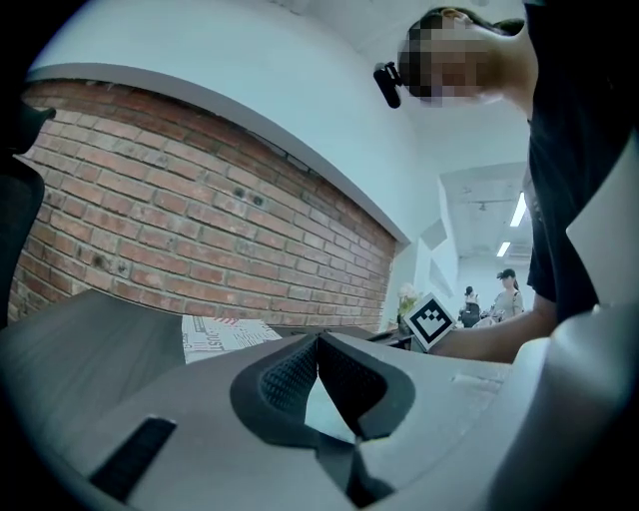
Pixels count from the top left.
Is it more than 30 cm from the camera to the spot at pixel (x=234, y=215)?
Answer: yes
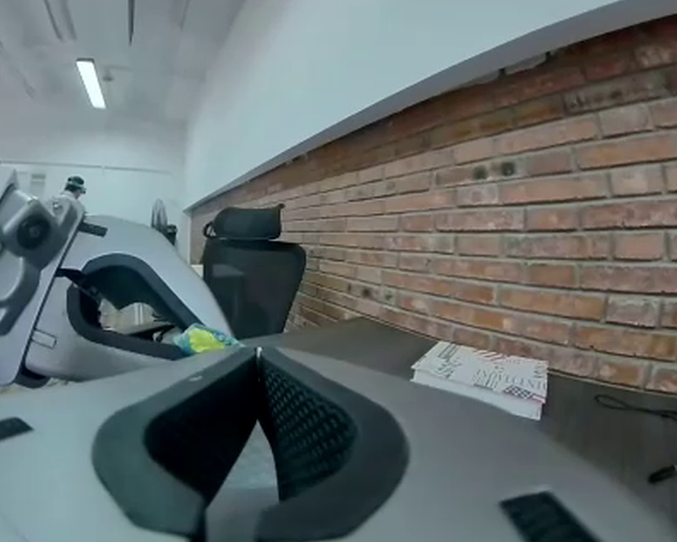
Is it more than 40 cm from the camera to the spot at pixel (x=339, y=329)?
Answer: yes
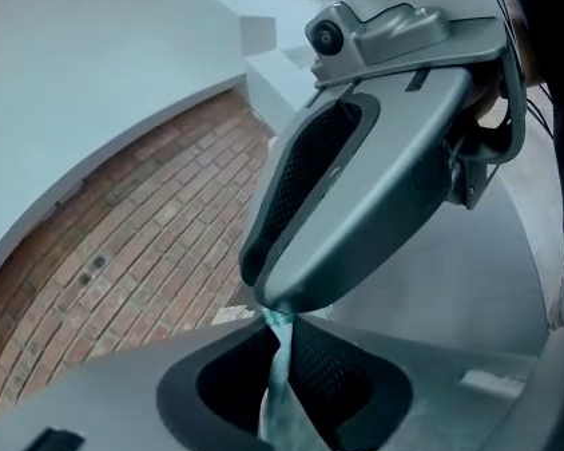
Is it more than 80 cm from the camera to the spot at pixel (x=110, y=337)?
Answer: no
